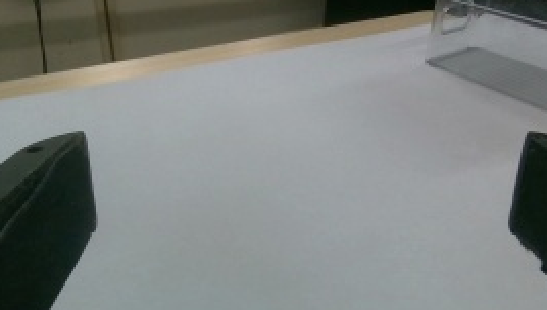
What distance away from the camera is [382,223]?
0.861 feet

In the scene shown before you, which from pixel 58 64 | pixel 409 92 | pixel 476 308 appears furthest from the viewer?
pixel 58 64

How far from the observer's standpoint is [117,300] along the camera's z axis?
0.210 m

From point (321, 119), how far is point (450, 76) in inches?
6.74

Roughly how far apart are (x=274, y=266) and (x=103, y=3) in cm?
140.7

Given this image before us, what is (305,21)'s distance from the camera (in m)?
1.936

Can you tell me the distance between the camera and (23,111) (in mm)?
356

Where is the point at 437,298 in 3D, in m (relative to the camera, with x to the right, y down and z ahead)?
(0.078, 0.068, 0.220)

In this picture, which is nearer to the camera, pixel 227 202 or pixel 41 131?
pixel 227 202

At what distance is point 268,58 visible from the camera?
47.3 centimetres

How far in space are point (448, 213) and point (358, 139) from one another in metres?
0.091

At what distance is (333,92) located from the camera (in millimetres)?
407

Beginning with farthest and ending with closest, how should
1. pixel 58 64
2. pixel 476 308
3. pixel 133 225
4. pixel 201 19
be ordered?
pixel 201 19 > pixel 58 64 > pixel 133 225 > pixel 476 308

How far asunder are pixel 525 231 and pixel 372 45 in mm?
457

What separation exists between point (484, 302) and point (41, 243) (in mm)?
209

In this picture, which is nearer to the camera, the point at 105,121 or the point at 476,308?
the point at 476,308

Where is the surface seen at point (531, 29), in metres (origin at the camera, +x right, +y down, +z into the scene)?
(0.237, -0.116, 0.407)

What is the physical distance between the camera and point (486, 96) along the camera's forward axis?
41.4 cm

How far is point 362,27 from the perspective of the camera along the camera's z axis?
0.635m

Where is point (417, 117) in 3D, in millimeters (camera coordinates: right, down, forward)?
(120, -32, 375)

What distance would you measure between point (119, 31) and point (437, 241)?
1450mm

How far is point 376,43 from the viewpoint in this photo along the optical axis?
0.524 metres

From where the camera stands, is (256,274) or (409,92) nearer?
(256,274)
